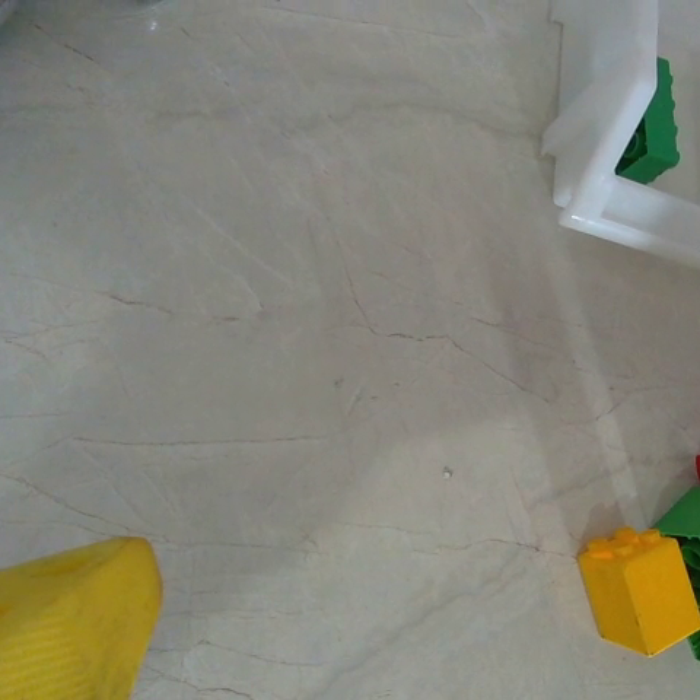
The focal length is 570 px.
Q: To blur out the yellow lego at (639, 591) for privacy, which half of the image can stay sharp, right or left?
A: left
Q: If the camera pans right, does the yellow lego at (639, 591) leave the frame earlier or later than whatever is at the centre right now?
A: later
